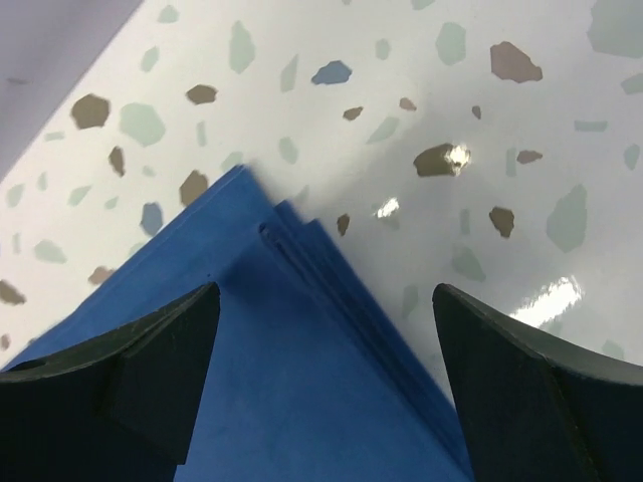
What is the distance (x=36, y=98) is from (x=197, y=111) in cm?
8.2

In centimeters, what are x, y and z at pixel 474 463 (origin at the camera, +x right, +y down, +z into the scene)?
(4.1, 6.1, 11.0)

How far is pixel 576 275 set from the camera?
149 mm

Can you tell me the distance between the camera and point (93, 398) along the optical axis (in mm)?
71

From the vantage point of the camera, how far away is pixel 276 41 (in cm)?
16.0

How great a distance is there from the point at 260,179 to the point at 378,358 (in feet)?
0.299

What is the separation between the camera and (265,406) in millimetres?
185

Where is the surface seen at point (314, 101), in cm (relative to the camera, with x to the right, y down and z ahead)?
(-0.6, -5.9, 16.0)

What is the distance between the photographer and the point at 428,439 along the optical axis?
0.166m

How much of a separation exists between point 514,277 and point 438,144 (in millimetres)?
60

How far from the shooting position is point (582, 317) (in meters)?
0.151

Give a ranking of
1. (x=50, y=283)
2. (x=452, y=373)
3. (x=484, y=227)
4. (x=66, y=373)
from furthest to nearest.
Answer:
(x=50, y=283), (x=484, y=227), (x=452, y=373), (x=66, y=373)

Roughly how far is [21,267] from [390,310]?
0.190 m

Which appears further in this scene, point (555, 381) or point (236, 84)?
point (236, 84)

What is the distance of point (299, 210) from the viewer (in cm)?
16.8

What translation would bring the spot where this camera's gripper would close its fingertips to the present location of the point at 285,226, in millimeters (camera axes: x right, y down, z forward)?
(-17, -27, 20)

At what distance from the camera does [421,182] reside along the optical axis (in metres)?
0.156

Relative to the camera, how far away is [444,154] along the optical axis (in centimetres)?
15.3

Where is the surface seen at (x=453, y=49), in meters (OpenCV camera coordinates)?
(0.047, -0.074, 0.147)

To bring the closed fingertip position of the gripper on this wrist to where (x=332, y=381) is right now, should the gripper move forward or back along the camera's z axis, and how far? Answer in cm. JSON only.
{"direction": "forward", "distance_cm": 2.5}

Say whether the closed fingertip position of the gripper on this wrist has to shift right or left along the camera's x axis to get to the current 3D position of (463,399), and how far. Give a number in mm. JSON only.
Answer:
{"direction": "right", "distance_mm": 42}

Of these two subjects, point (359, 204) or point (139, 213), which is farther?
point (139, 213)

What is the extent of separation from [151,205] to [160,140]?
30 millimetres

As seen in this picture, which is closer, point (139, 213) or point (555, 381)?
point (555, 381)

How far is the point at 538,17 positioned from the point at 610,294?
10.6 cm

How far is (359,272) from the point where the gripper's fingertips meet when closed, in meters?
0.023

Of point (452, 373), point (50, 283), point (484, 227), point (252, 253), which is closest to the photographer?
point (452, 373)
